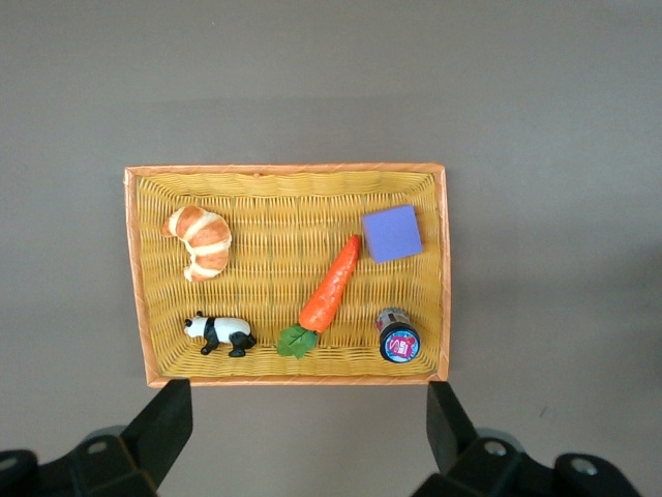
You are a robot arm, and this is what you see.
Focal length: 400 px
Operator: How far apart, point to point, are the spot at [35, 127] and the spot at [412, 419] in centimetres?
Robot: Somewhere around 66.8cm.
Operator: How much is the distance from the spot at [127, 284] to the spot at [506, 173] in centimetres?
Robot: Estimated: 55.2cm.
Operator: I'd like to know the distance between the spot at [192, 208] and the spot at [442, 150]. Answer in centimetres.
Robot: Around 34.2cm.
